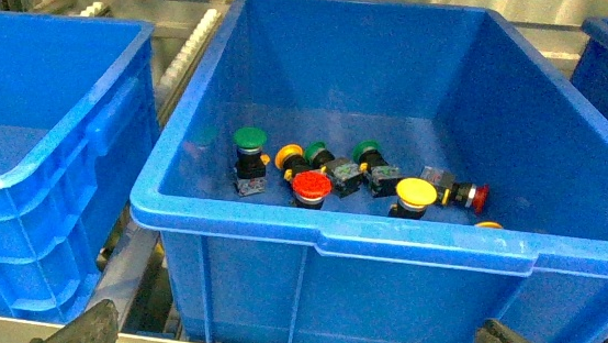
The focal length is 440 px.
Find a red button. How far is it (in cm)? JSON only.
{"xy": [312, 185], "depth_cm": 50.1}
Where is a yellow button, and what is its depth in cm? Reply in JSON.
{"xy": [416, 191], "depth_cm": 48.3}
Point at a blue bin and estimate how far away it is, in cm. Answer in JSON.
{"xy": [9, 213], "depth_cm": 29.7}
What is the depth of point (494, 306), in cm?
29.0
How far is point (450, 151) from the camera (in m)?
0.627
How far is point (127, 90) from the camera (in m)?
0.433
